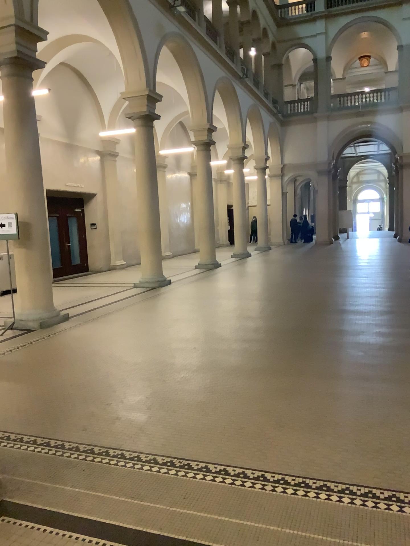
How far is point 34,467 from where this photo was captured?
2.97 m

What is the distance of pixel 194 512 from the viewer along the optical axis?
95.8 inches

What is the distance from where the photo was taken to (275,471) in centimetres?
279

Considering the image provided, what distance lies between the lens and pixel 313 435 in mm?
3238

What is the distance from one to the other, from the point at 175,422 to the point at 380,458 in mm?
1494

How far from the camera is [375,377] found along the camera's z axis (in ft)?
13.9

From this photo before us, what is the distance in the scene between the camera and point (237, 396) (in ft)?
13.1

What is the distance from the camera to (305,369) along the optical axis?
180 inches

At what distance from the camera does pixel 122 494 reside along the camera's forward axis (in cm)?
262

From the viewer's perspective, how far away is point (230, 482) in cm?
270

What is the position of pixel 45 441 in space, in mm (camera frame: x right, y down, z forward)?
(-1161, 1274, 3307)

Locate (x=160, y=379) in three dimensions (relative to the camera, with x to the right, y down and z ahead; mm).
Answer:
(-433, 1113, 4473)

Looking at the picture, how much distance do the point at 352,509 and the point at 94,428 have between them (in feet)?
6.39

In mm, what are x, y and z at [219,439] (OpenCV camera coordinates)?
(113, 1232, 3236)
